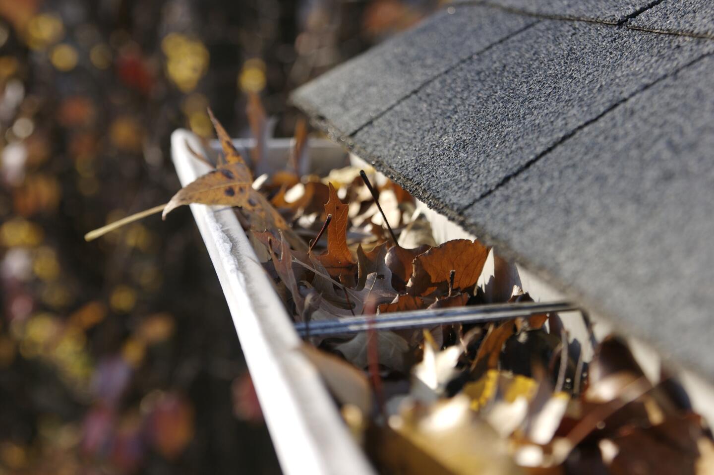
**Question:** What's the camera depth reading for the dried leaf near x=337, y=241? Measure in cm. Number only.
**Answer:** 50.1

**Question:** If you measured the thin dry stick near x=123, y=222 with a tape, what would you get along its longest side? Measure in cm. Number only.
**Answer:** 4.8

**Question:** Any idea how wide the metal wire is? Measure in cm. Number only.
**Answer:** 0.6

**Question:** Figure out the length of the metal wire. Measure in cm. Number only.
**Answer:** 11.7

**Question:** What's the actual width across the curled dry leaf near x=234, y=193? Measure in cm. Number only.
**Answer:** 6.5

